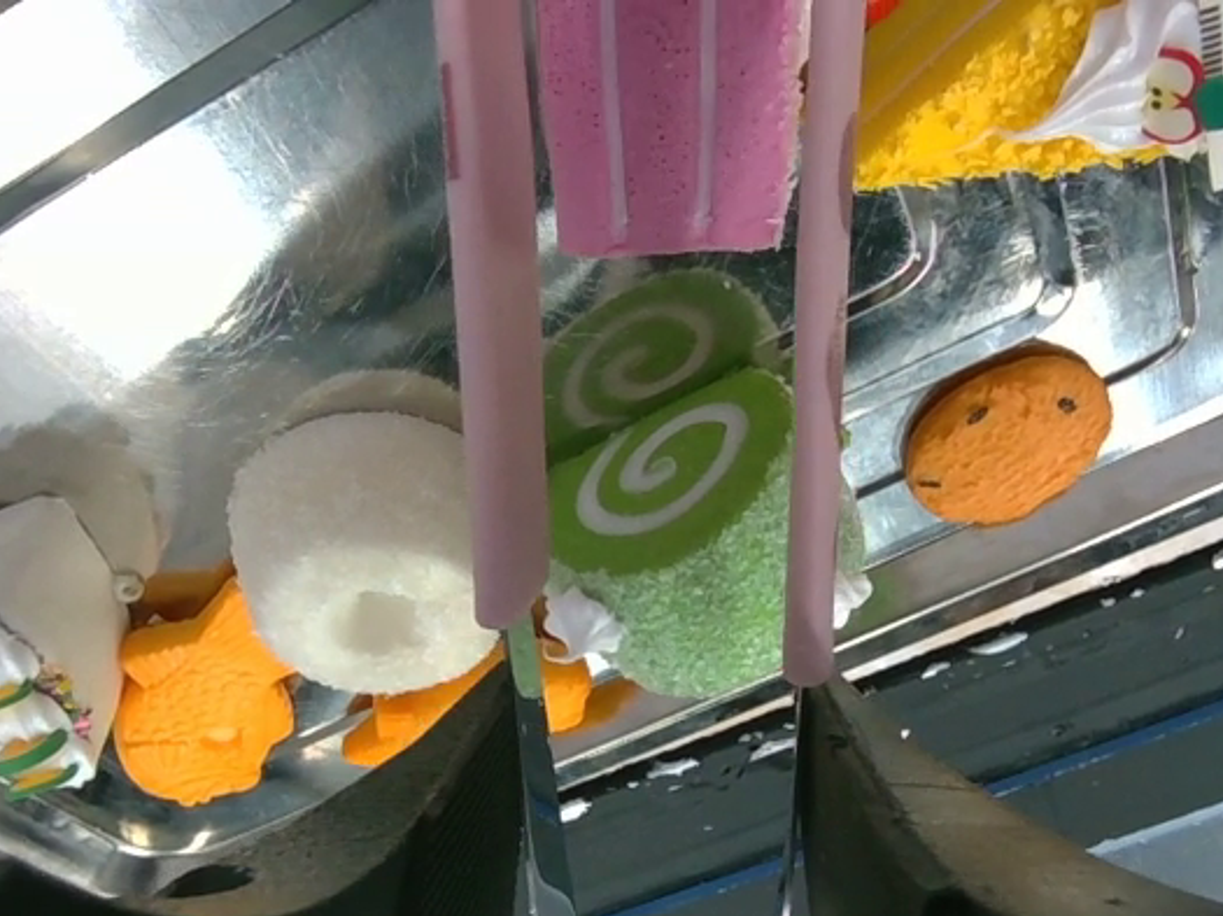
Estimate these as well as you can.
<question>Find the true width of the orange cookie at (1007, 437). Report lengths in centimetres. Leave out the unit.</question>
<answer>4.3</answer>
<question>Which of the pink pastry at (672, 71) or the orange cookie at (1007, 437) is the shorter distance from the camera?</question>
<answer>pink pastry</answer>
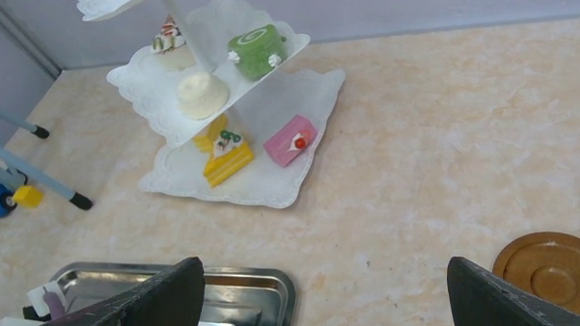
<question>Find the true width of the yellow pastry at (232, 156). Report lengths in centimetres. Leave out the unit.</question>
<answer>4.4</answer>
